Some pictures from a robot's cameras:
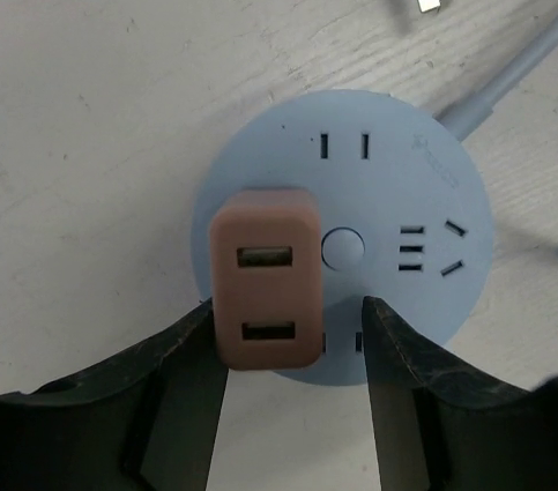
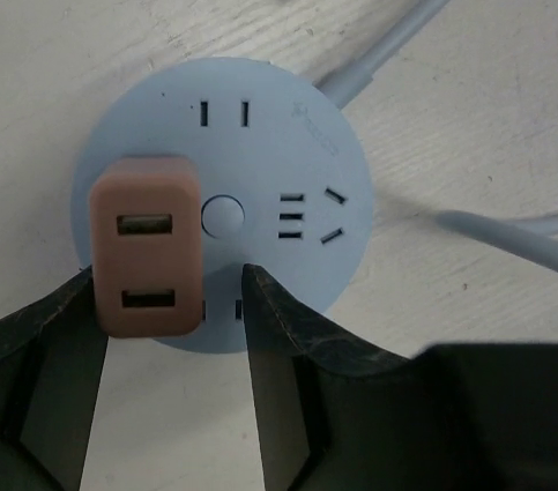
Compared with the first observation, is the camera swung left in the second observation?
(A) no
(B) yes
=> A
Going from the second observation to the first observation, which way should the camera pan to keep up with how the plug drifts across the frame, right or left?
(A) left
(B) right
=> B
